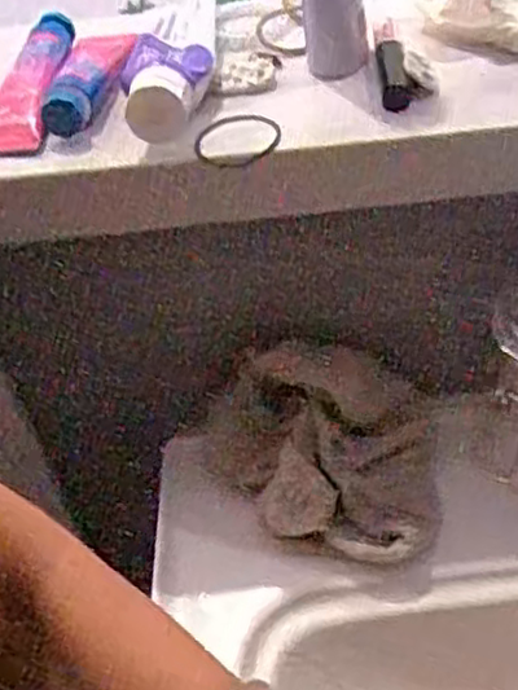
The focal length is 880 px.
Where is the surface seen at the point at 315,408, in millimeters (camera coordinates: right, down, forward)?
(34, 38, 521)

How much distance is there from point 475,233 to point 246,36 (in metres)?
0.182

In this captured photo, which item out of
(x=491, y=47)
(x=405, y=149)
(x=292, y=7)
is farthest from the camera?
(x=292, y=7)

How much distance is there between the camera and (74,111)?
478 millimetres

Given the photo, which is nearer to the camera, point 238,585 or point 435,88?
point 435,88

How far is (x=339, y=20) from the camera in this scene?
0.485 meters

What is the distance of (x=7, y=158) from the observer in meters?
0.465

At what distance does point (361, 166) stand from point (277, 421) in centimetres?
16.8

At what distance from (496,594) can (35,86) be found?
0.381 m

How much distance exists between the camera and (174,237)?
484mm

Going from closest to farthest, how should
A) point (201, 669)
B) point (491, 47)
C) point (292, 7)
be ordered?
point (201, 669) < point (491, 47) < point (292, 7)

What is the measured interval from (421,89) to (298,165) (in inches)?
3.04

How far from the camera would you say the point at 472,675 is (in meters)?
0.520

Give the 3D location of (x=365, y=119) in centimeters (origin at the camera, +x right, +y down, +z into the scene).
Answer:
(5.5, -11.4, 45.0)

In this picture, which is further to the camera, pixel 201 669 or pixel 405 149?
pixel 405 149

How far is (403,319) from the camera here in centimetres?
50.0

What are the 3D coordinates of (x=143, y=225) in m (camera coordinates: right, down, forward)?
(-0.060, -0.062, 0.474)

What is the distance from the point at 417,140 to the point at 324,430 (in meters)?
0.179

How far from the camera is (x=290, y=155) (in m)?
0.440

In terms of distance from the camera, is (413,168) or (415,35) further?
(415,35)

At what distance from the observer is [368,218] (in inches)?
18.24

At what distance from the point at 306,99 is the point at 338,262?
0.286 ft

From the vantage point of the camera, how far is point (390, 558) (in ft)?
1.617
